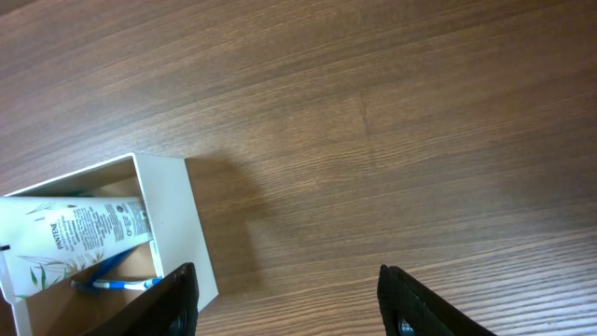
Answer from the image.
How far forward is the white tube at pixel (62, 232), measured from the fingertips along where the gripper points? Report lengths in m. Roughly is fine. Format: JSON Answer: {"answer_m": 0.12}
Left or right of the claw is the white tube at pixel (62, 232)? Format: JSON Answer: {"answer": "left"}
